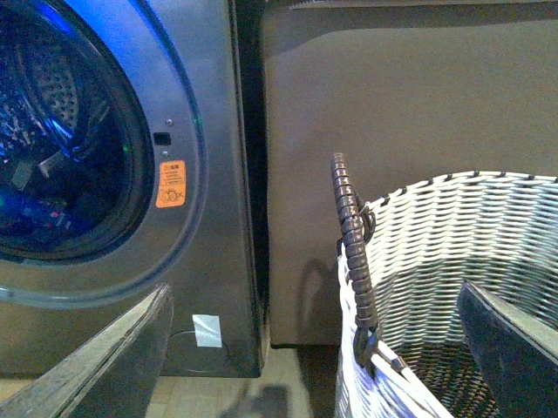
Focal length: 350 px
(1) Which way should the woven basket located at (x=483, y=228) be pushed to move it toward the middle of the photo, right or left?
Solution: left
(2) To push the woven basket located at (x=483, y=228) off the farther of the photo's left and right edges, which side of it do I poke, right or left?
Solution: right
